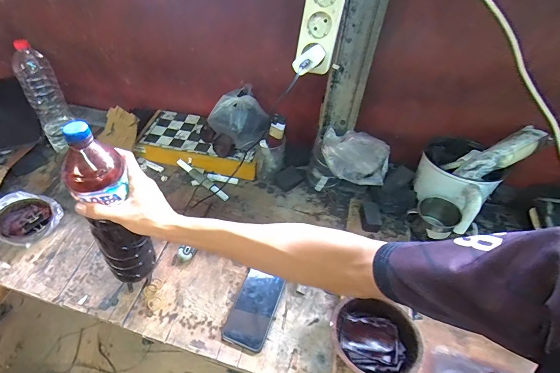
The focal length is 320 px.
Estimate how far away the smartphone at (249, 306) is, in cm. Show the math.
Edges: (268, 274), (239, 346)
Real size across the line of sight ≈ 15.4 cm
Size in pixels = √((268 − 239)² + (346 − 274)²) = 78 px
Depth = focal length × real size / size in pixels = 320 × 15.4 / 78 = 63.2 cm
